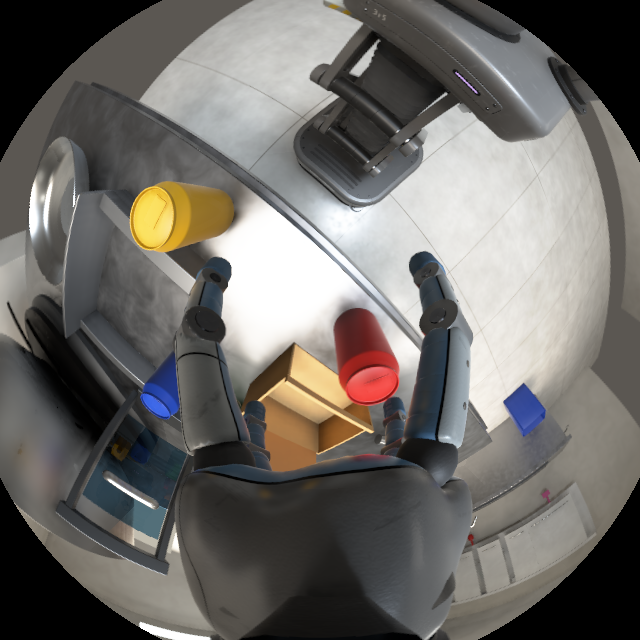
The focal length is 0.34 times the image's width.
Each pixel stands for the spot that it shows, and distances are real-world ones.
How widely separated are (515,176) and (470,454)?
165.9 cm

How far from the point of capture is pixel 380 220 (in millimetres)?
1000

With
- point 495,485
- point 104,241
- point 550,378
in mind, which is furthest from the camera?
point 550,378

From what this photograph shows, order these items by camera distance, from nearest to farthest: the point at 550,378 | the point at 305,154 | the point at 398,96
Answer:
the point at 398,96 → the point at 305,154 → the point at 550,378

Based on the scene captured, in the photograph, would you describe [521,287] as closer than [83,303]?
No

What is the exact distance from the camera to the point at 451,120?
677 mm

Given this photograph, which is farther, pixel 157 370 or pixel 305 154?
pixel 305 154

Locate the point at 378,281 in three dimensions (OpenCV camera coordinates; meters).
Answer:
(0.326, -0.214, 1.155)

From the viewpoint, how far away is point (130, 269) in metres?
0.243

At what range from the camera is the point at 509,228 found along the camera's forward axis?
3.120ft

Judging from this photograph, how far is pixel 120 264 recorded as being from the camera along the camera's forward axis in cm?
23.8

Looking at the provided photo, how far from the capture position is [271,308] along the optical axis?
0.278 meters

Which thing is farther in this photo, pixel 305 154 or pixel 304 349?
pixel 305 154

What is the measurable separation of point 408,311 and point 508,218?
99.6cm

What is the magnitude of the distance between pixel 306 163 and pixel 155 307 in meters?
0.748

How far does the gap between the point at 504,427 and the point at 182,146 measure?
3695 millimetres

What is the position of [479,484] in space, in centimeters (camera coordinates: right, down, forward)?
(211.5, 218.1, 167.9)

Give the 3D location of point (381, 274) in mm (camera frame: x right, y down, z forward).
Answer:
(339, -251, 1136)

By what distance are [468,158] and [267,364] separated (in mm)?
1457

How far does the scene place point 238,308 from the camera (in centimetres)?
27.7

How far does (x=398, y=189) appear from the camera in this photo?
91.8 cm

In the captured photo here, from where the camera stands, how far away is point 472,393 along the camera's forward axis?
5.366ft

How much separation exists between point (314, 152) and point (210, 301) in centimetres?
87.1
